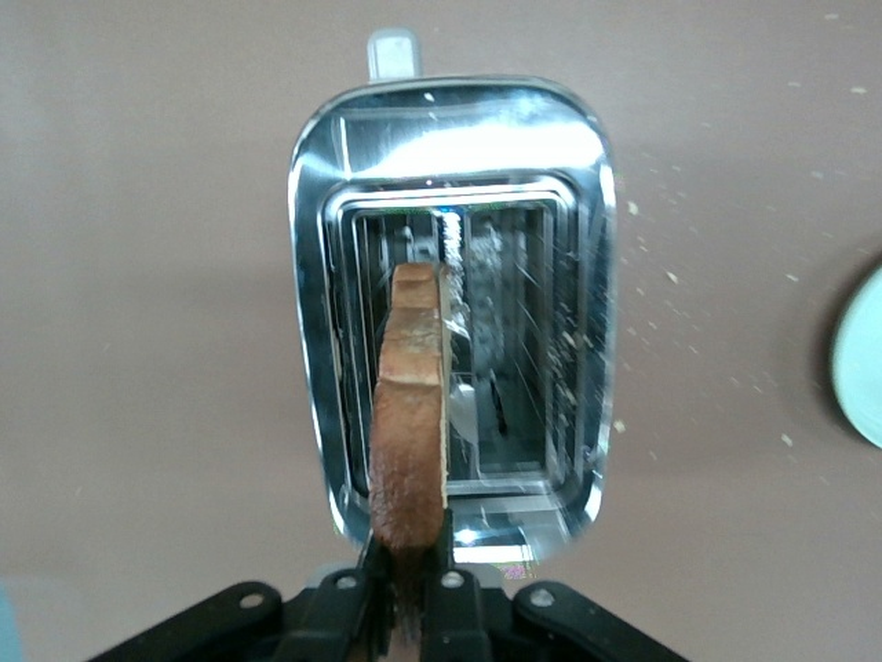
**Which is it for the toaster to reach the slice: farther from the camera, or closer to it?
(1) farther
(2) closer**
(2)

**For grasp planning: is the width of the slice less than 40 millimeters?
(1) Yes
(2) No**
(1)

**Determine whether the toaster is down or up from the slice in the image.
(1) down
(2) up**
(2)

